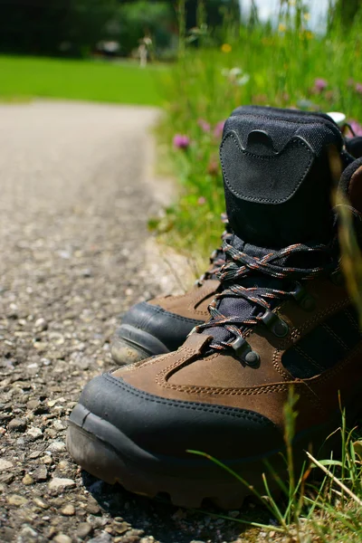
Q1. Please report the distance between the lens and the boot tongue at (280, 175). (in centimetres)
A1. 71.6 cm

Q2. Could you work out the distance between the lugged rubber outsole at (168, 471) and the boot tongue at (280, 175) in centimetres?
A2. 23.0 cm

Q3. The boot tongue at (280, 175) less wide than 5 cm? Answer yes or no.
A3. no

